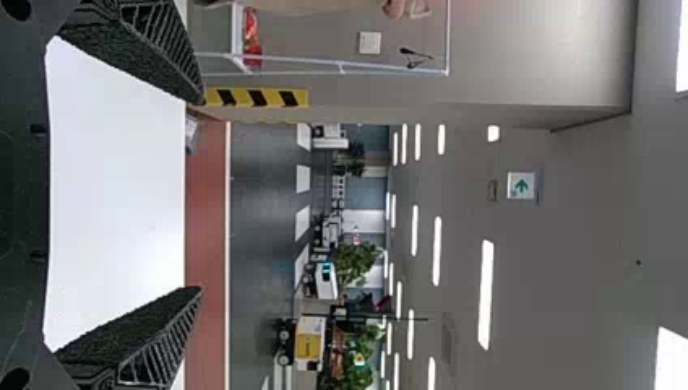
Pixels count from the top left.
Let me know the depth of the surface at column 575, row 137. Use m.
about 2.542m
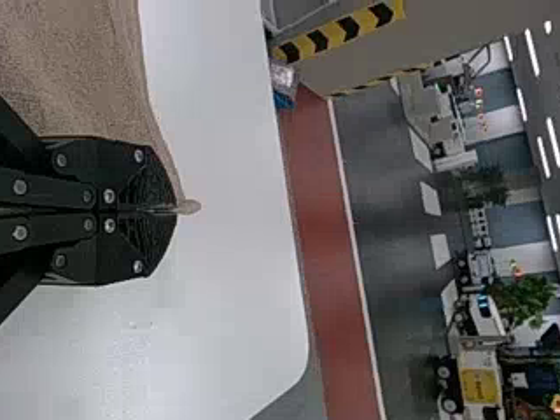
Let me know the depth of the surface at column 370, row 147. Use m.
about 4.039m
